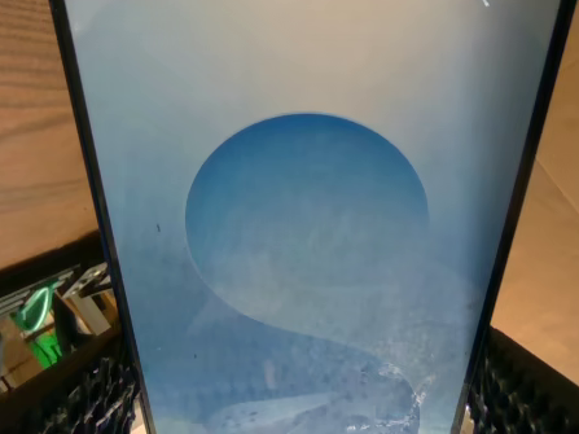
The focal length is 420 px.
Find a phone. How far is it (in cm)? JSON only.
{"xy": [310, 101], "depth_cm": 6.5}
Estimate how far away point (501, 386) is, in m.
0.08
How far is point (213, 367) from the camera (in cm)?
8.4
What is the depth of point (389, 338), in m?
0.08
